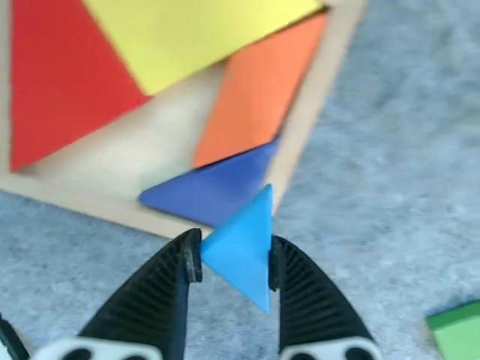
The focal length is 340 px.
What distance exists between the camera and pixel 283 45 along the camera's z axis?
0.381ft

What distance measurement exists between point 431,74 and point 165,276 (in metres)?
0.119

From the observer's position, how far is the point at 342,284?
0.581ft

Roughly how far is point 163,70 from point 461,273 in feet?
0.561

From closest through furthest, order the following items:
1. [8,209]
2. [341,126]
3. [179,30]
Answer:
[179,30] < [341,126] < [8,209]

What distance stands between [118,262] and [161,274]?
8.6 centimetres

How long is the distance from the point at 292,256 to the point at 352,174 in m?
0.056

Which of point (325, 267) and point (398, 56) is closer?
point (398, 56)

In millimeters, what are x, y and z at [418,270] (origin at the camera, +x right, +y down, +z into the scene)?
(85, 45, 172)

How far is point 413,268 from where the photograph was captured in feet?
0.561

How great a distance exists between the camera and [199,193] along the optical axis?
0.475 ft

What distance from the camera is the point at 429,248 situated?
0.165 meters

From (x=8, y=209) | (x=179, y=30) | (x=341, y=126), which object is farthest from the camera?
(x=8, y=209)

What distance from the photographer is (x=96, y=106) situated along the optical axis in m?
0.125

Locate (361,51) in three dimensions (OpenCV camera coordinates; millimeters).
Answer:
(41, -47, 124)

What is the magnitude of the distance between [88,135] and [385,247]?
0.473 ft

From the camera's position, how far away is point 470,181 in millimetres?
148

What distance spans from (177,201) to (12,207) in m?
0.080

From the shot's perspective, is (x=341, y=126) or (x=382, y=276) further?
(x=382, y=276)

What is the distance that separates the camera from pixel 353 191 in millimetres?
151

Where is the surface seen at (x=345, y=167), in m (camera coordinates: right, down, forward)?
(0.042, -0.006, 0.146)

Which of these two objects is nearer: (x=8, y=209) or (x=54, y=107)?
(x=54, y=107)

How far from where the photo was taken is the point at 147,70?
119mm
